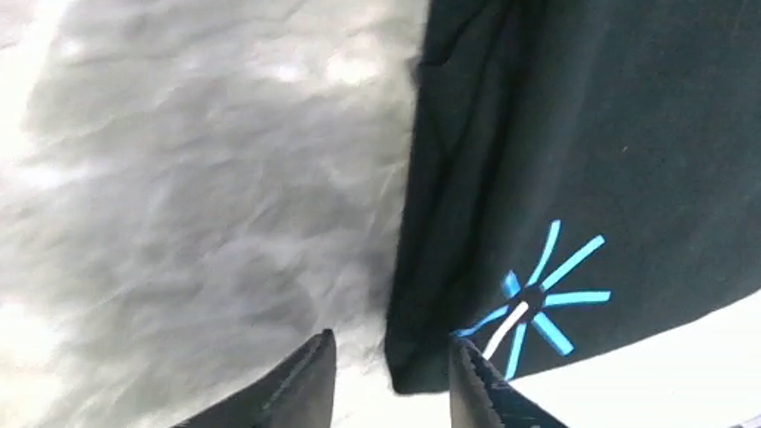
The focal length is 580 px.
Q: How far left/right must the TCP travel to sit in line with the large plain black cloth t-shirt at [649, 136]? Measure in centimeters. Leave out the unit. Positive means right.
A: 7.5
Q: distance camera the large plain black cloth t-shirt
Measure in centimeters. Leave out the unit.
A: 16.9
